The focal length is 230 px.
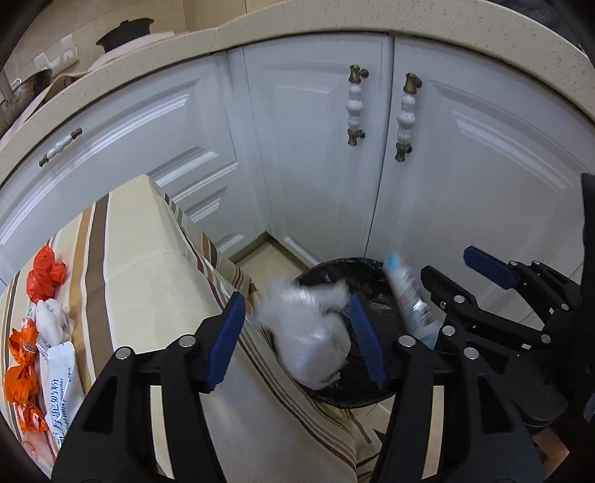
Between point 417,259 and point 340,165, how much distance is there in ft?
0.701

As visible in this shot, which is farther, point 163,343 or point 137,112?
point 137,112

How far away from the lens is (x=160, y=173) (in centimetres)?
45.5

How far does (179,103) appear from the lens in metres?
0.390

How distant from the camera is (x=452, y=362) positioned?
2.55 inches

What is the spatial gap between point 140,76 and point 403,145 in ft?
1.606

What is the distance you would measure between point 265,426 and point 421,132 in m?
0.325

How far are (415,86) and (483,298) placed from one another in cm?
33.5

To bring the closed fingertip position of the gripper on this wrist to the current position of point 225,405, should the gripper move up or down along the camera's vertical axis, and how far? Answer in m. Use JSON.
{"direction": "down", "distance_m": 0.055}

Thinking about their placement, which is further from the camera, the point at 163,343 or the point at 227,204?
the point at 227,204

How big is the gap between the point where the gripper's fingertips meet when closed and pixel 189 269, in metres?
0.101

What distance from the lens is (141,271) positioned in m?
0.162

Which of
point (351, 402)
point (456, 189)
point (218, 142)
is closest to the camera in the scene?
point (456, 189)

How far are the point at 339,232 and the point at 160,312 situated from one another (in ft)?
1.365

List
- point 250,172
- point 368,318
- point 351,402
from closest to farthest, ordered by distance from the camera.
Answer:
point 368,318 → point 351,402 → point 250,172

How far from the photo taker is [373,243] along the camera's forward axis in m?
0.436

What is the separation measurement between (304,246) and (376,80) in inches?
20.13

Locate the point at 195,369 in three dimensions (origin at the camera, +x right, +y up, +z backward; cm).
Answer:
(-3.6, -4.5, -6.5)

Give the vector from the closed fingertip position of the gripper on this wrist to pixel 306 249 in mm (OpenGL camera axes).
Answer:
(23, 8, -553)

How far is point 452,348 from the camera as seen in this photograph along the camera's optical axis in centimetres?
7.4

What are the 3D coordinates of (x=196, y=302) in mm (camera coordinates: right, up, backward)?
(-72, -44, -148)

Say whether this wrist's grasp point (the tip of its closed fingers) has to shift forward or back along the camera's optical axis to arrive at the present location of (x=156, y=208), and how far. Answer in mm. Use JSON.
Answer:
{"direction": "forward", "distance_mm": 92}

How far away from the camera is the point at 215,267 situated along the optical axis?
1.453ft

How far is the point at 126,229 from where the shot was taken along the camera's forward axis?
0.661 ft

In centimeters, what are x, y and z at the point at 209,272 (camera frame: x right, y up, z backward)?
(-9.8, -3.6, -23.8)

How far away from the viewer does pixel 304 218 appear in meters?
0.580

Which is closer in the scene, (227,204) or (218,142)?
(218,142)
